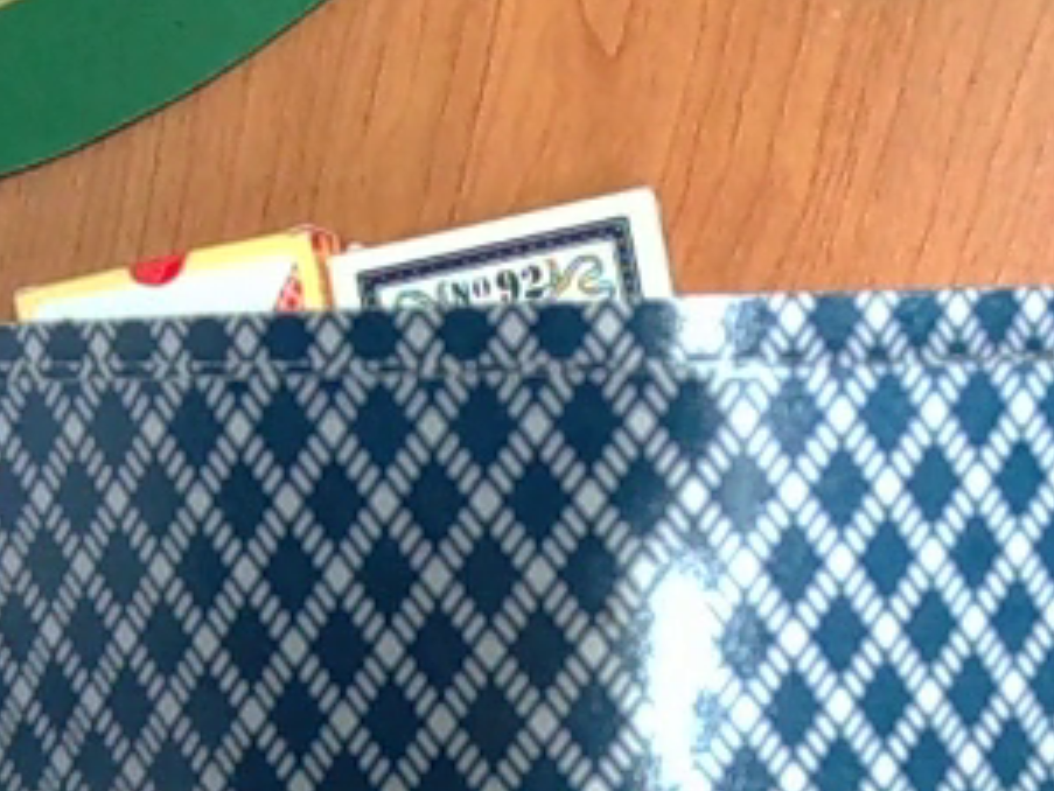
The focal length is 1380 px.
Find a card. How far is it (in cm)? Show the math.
Pixel: (579, 253)
Opposite edges: (332, 288), (662, 241)
Apparent span = sqrt((662 - 332)^2 + (288 - 241)^2) = 333 px
Physical span ≈ 6.4 cm
Depth = focal length * physical span / apparent span = 1380 * 6.4 / 333 = 26.5 cm
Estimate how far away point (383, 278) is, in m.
0.263
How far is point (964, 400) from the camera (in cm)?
5.9
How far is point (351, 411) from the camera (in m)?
0.060
